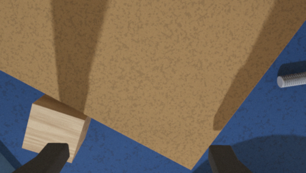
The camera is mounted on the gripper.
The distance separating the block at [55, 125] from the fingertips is 2.1 in.
